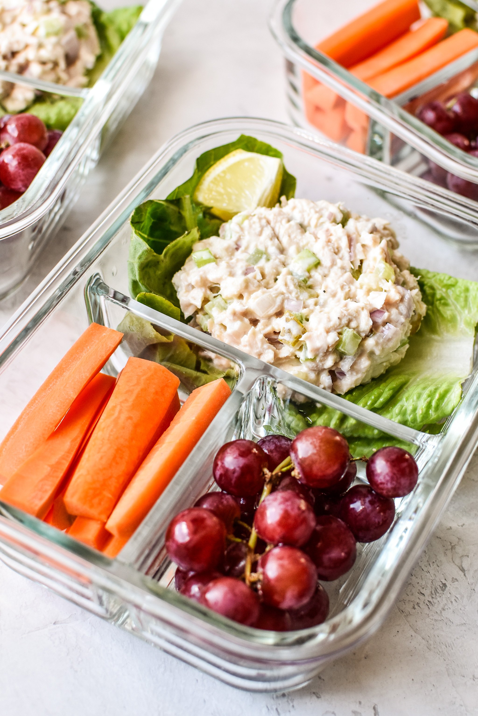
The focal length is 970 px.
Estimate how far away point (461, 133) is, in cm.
48.1
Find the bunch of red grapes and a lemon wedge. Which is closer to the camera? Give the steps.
Bunch of red grapes: at (284, 525), depth ~ 29.6 cm
Lemon wedge: at (240, 183), depth ~ 41.8 cm
Comparison: 29.6 < 41.8
Closer: bunch of red grapes
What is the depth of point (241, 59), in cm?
54.5
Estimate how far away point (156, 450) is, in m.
0.336
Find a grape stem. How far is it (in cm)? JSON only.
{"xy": [253, 531], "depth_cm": 30.6}
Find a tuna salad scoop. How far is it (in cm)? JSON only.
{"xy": [306, 290], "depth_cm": 37.8}
